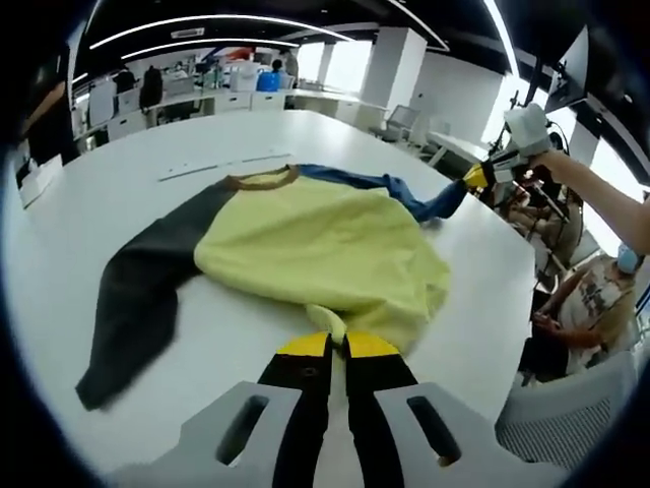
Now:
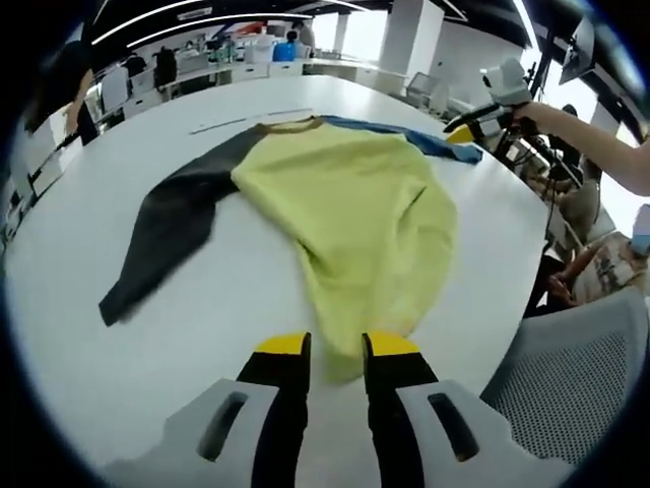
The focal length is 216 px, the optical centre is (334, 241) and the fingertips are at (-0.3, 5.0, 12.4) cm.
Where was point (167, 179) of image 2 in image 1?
[126, 246]
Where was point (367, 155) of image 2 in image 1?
[348, 216]
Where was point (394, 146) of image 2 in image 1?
[377, 204]
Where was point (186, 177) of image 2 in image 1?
[144, 249]
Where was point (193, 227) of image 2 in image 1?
[155, 320]
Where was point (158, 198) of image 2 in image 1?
[118, 272]
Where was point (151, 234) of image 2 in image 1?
[113, 322]
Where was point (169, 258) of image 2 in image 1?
[137, 357]
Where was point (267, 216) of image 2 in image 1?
[242, 298]
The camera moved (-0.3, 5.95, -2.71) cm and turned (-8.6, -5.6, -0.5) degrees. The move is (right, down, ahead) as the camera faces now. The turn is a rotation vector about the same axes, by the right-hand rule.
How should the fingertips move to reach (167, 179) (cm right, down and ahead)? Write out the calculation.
Same point in image 1: (126, 246)
Lens distortion: too large to triangulate
Depth by eye: about 21.1 cm
Right of the camera: about -22.0 cm
Down from the camera: about -8.2 cm
From the fingertips = (right, down, depth) - fingertips = (-22.0, -8.2, 21.1) - (-0.3, 5.0, 12.4) = (-21.7, -13.2, 8.7) cm
Is that point where the fingertips would close? no
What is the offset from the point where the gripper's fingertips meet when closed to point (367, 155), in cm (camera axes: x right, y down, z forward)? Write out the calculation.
Same point in image 1: (348, 216)
Lens distortion: too large to triangulate
Depth by eye: about 28.5 cm
Right of the camera: about 4.6 cm
Down from the camera: about -12.2 cm
From the fingertips = (right, down, depth) - fingertips = (4.6, -12.2, 28.5) - (-0.3, 5.0, 12.4) = (4.9, -17.2, 16.1) cm
Is that point where the fingertips would close? no
